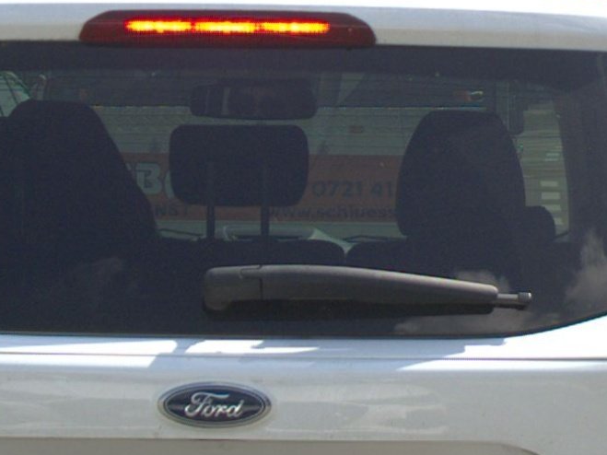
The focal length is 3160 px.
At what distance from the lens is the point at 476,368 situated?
141 inches

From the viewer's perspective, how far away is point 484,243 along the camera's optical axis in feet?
11.7

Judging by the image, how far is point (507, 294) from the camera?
3.55 meters

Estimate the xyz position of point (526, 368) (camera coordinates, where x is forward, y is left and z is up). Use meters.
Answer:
(3.59, -0.25, -0.16)

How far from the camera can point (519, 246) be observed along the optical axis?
3.67m

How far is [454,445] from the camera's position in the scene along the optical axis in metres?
3.54

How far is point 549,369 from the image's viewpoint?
3.62m

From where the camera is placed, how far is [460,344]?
3.58m

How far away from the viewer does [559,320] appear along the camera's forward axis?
3590 mm

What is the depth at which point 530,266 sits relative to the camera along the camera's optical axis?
351 cm
